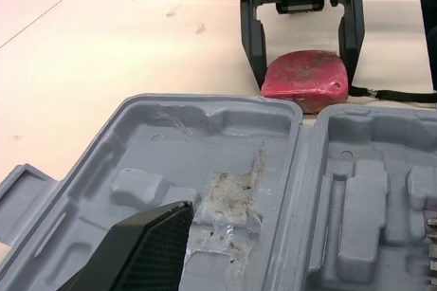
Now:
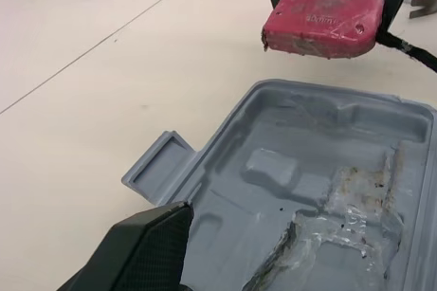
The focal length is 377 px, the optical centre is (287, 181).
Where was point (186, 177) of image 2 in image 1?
[45, 210]
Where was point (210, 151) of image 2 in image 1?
[75, 177]
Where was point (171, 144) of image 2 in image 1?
[25, 178]
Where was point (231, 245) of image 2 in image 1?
hidden
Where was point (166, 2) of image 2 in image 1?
[43, 18]
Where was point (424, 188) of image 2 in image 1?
[282, 185]
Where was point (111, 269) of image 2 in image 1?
on the gripper
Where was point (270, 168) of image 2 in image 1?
[135, 187]
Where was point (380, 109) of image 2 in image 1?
[247, 111]
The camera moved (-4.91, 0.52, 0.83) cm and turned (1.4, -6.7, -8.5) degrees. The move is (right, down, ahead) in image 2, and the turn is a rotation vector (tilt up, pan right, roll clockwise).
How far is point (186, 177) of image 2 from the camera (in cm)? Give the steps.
Same point in image 1: (45, 210)
Lens distortion: small
Corrected for the turn = (45, 210) rotated by (-1.4, 6.7, 8.5) degrees = (101, 186)
Shift in x = 101 − 186 = -85 px
Pixels from centre = 101 − 287 = -186 px
Depth = (focal length × move right − pixels from centre × move ahead) ÷ shift = (377 × (-4.91) − (-186) × 0.83) ÷ (-85) = (-1851.07 − (-154.38)) ÷ (-85) = -1696.69 ÷ (-85) = 20.0 cm
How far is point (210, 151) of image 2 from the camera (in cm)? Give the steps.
Same point in image 1: (75, 177)
Lens distortion: small
Corrected for the turn = (75, 177) rotated by (-1.4, 6.7, 8.5) degrees = (132, 160)
Shift in x = 132 − 210 = -78 px
Pixels from centre = 132 − 287 = -155 px
Depth = (focal length × move right − pixels from centre × move ahead) ÷ shift = (377 × (-4.91) − (-155) × 0.83) ÷ (-78) = (-1851.07 − (-128.65)) ÷ (-78) = -1722.42 ÷ (-78) = 22.1 cm
